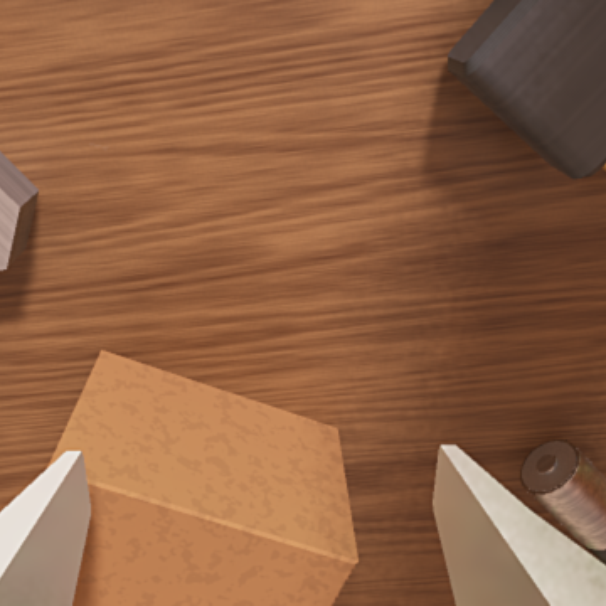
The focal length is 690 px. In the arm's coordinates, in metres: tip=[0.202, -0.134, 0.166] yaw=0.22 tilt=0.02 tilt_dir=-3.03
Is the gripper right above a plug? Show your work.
Plug: at (579, 78)
Going straight down, the gripper lands at: (263, 328)
Gap right in the picture ≈ 0.073 m
Gap up in the picture ≈ 0.076 m
Picture right, in the arm's axes = (cos(yaw), sin(yaw)) = (cos(0.22), sin(0.22)) = (0.976, 0.218)
Picture up, in the arm's axes = (-sin(yaw), cos(yaw)) = (-0.218, 0.976)
Move = gap right × picture right + gap up × picture up = 0.073 × (0.976, 0.218) + 0.076 × (-0.218, 0.976) = (0.055, 0.090) m
Target = tip + move = (0.202, -0.134) + (0.055, 0.090) = (0.257, -0.044) m
Distance to move = √(0.055² + 0.090²) = 0.105 m
Lined up (within 0.02 m)? 0.105 ≥ 0.02, so no
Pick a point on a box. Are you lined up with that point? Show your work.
Box: at (206, 495)
Going straight down, the gripper lands at: (263, 328)
Gap right in the picture ≈ -0.015 m
Gap up in the picture ≈ -0.021 m
Picture right, in the arm's axes = (cos(yaw), sin(yaw)) = (cos(0.22), sin(0.22)) = (0.976, 0.218)
Picture up, in the arm's axes = (-sin(yaw), cos(yaw)) = (-0.218, 0.976)
Move = gap right × picture right + gap up × picture up = -0.015 × (0.976, 0.218) + (-0.021) × (-0.218, 0.976) = (-0.010, -0.024) m
Target = tip + move = (0.202, -0.134) + (-0.010, -0.024) = (0.192, -0.158) m
Distance to move = √((-0.010)² + (-0.024)²) = 0.026 m
Lined up (within 0.02 m)? 0.026 ≥ 0.02, so no
